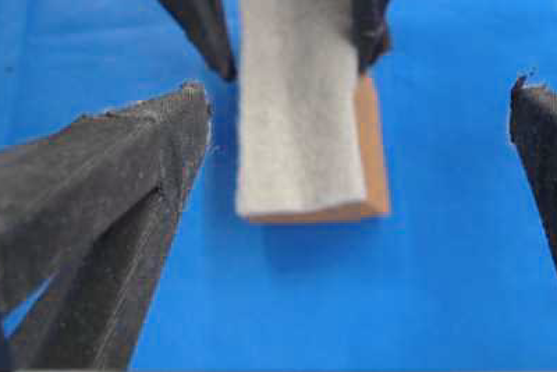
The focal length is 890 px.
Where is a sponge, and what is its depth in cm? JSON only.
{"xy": [312, 165], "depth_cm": 33.0}
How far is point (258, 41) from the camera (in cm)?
35.8
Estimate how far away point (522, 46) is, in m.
0.404
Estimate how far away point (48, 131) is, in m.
0.417
